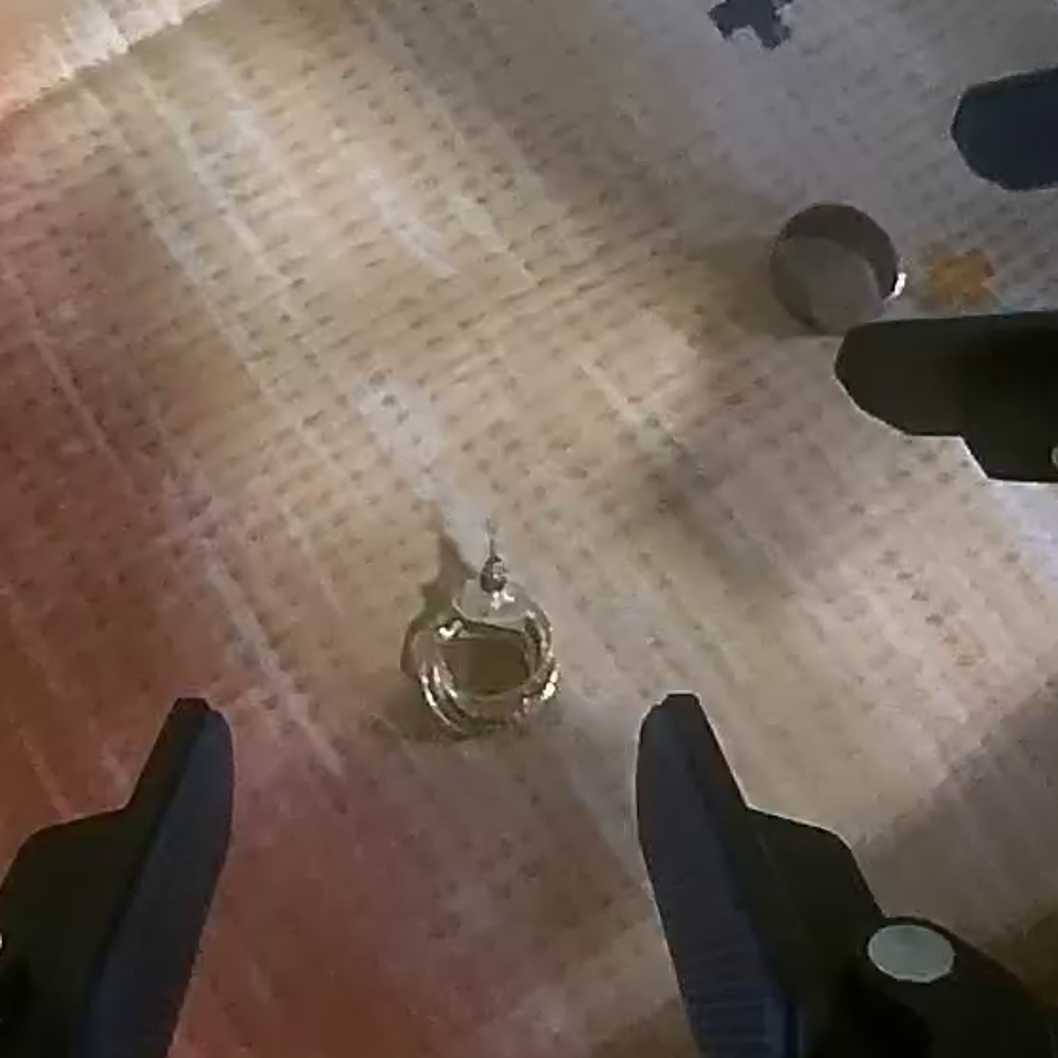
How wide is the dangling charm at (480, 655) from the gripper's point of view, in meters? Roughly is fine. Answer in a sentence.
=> The width of the dangling charm at (480, 655) is 0.02 meters.
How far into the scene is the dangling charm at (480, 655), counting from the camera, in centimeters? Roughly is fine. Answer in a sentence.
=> The dangling charm at (480, 655) sits 15 centimeters from the camera.
